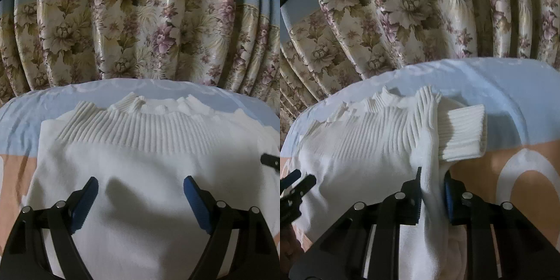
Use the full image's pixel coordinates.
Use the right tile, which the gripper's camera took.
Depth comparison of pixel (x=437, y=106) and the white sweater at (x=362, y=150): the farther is the white sweater at (x=362, y=150).
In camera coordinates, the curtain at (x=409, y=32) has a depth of 321 mm.
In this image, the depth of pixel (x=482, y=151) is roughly 103 mm.
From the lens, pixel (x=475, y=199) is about 72 mm away.
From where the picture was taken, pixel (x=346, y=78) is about 562 mm away.
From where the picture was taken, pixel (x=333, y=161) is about 174 mm away.
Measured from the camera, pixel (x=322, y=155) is 189 mm away.
